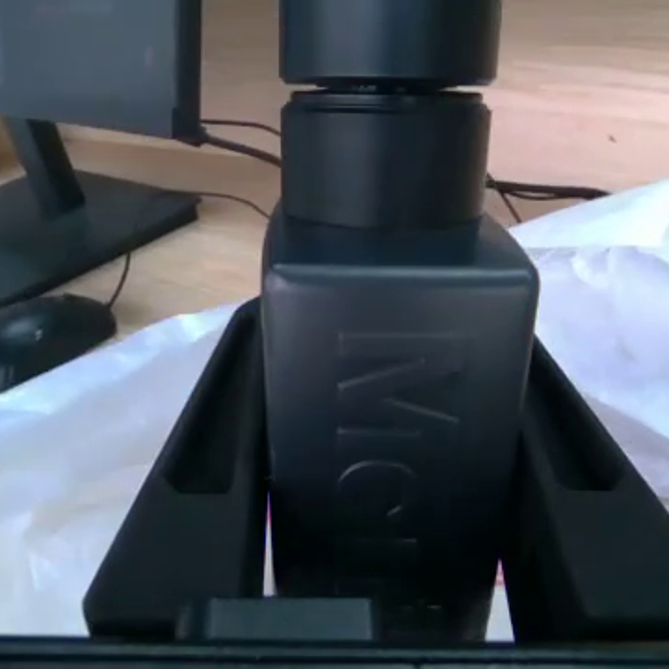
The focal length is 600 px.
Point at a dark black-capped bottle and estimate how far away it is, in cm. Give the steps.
Position in the image: (398, 300)
Endpoints: (264, 320), (532, 320)
Apparent size = 532 - 264 = 268 px
Physical size ≈ 3.3 cm
Distance = focal length * physical size / apparent size = 600 * 3.3 / 268 = 7.4 cm
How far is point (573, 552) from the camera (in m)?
0.071
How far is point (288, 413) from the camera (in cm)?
7.9
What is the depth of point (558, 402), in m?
0.096
